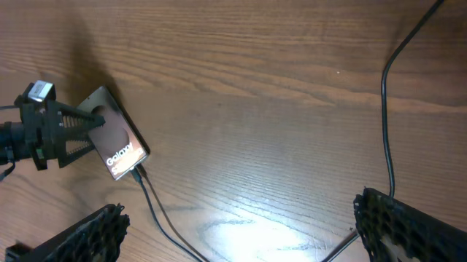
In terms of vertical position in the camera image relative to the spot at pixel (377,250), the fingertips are further up.
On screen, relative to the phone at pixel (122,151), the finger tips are lower.
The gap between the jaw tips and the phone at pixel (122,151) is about 36.8 cm.
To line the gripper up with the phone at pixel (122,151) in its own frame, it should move 19.1 cm left and 13.4 cm down.
